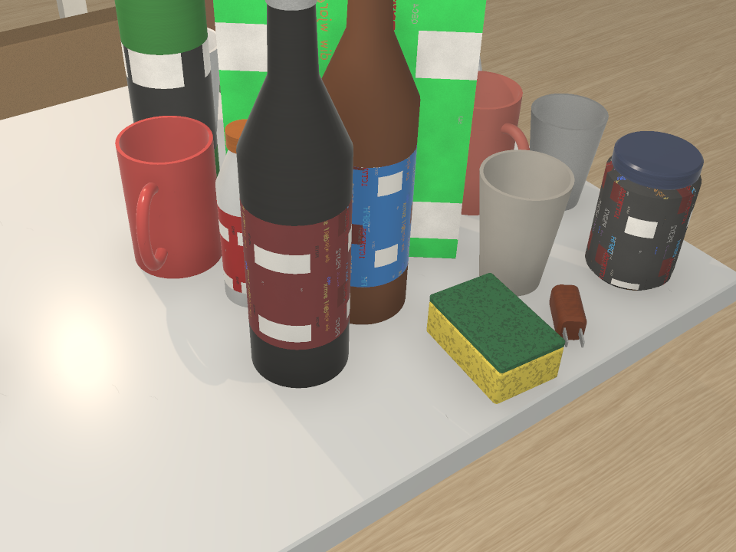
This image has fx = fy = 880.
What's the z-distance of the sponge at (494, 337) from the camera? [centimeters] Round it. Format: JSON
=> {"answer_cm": 65}
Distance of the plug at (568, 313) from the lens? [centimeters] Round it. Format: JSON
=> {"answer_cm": 70}
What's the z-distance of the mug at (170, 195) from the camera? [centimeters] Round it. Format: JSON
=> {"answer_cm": 70}
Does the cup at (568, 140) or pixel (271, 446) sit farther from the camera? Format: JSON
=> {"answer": "cup at (568, 140)"}
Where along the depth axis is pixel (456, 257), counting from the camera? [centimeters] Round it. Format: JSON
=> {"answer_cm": 79}
